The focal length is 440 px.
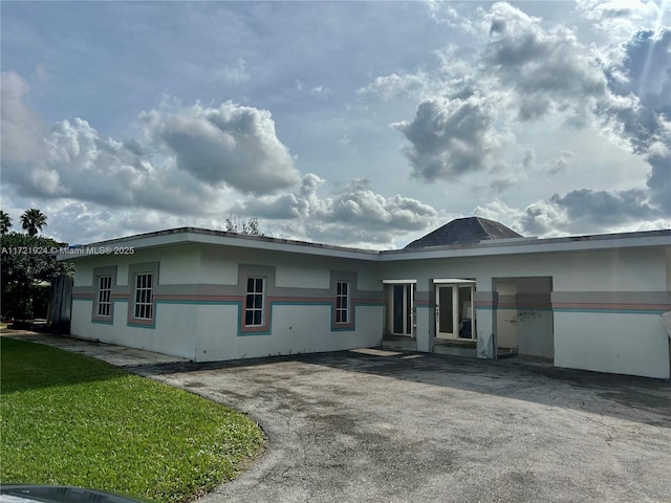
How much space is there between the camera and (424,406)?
6.94 meters

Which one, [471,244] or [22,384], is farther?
[471,244]

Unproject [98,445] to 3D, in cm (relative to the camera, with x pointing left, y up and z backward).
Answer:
(248, -203, -462)

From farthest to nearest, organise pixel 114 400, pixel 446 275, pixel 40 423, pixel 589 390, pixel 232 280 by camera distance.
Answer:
pixel 446 275 → pixel 232 280 → pixel 589 390 → pixel 114 400 → pixel 40 423

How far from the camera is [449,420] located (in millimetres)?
6137

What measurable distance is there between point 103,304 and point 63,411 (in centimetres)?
1022

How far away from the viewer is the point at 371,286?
1538cm

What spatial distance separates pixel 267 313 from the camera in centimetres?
1225

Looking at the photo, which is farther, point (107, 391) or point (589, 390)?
point (589, 390)

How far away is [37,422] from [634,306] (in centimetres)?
1165

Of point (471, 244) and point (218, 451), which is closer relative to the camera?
point (218, 451)

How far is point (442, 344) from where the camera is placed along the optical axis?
1633 centimetres

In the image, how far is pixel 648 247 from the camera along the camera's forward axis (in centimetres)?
998

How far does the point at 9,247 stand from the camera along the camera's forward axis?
68.3 ft

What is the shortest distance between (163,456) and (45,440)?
139 centimetres

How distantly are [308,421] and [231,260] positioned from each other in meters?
6.32

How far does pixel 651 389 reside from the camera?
28.8 ft

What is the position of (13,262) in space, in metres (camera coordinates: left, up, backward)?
(14.92, -0.51, -20.48)

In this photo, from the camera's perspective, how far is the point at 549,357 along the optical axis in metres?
13.7

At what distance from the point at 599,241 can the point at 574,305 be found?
1.94m

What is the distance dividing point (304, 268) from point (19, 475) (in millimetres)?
9717

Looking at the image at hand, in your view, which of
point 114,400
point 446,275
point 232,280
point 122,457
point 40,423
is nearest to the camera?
point 122,457

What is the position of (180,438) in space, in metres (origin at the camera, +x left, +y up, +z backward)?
(1.73, -2.09, -4.94)
